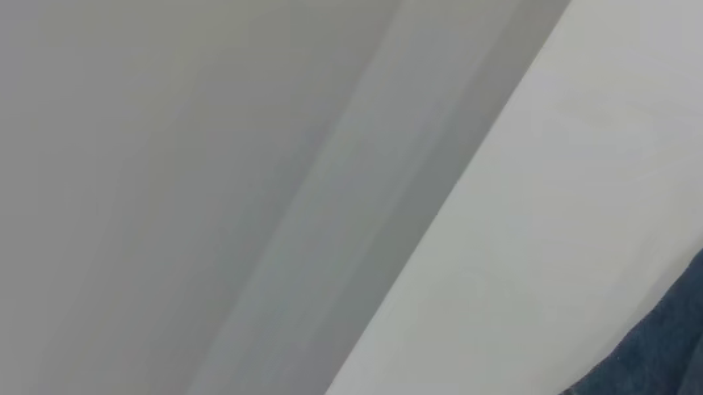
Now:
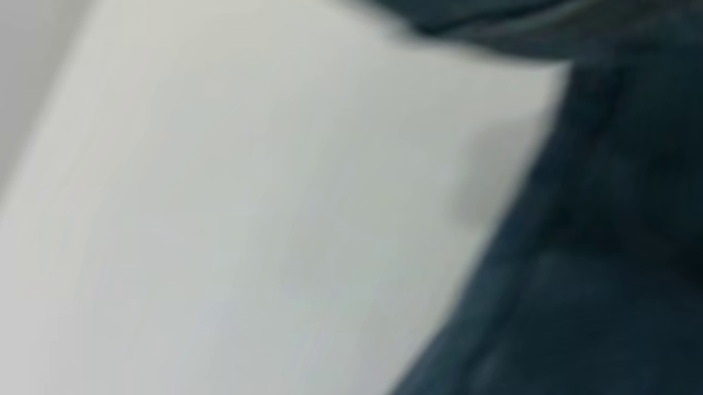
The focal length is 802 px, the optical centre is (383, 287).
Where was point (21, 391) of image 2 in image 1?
out of view
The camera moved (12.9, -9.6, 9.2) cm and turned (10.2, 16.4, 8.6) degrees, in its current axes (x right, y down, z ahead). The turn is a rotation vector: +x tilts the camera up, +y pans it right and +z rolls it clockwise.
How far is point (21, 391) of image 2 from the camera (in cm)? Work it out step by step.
In image 1: out of view, so can't triangulate
Depth by eye: about 25.5 cm
